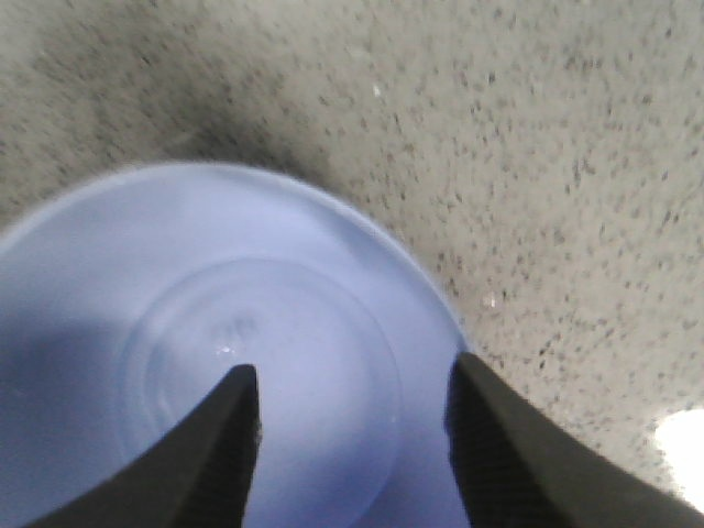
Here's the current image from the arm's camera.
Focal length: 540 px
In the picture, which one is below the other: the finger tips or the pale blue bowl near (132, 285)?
The finger tips.
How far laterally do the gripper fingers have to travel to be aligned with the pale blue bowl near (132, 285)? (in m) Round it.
Left by 0.08 m.
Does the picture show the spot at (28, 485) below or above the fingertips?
Below.
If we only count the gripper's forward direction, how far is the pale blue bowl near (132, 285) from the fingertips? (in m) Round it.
0.07 m.
